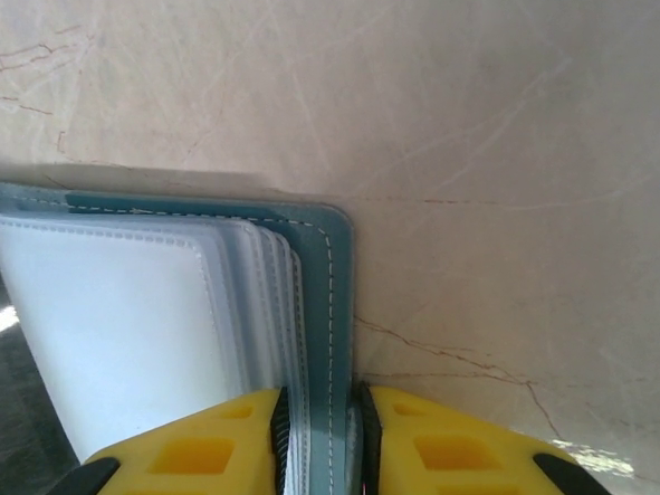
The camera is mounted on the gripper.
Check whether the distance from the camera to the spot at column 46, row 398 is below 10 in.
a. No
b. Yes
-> b. Yes
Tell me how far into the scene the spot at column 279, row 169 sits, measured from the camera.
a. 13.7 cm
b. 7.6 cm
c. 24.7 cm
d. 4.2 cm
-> b. 7.6 cm
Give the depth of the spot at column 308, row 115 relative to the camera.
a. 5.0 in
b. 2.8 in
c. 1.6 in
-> b. 2.8 in
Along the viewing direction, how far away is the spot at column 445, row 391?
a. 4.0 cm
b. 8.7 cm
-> b. 8.7 cm
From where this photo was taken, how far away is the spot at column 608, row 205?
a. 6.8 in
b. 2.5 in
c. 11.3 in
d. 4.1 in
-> b. 2.5 in
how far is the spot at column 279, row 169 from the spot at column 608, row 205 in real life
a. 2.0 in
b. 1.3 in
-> a. 2.0 in
